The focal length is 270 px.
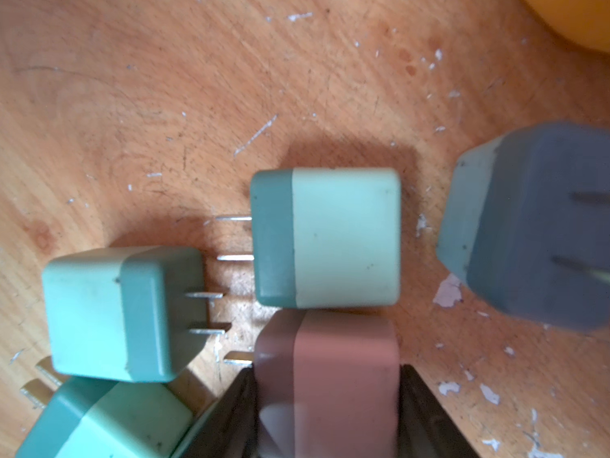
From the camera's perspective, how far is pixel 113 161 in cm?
11.9

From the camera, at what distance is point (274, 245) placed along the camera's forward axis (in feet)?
0.27

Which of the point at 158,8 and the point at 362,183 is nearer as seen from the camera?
the point at 362,183

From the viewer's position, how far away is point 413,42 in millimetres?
94

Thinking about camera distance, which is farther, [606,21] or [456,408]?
[456,408]

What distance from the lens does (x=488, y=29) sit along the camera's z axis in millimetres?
90

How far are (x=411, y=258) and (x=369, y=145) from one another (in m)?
0.04

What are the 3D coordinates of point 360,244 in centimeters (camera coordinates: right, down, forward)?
(1.6, 0.4, 7.9)

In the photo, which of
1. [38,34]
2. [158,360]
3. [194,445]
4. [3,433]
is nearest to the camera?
[194,445]

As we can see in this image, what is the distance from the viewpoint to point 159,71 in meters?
0.11

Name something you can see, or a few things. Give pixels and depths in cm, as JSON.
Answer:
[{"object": "pink plug", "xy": [325, 409], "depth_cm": 7.9}]

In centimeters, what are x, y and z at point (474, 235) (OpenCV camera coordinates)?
(4.4, 0.2, 6.7)

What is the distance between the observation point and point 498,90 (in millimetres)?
91

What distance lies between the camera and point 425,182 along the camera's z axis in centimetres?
9.9

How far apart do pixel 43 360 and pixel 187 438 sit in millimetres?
66

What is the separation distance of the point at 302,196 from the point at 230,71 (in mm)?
61

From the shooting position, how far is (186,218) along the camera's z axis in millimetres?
117

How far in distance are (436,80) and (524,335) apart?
96 mm
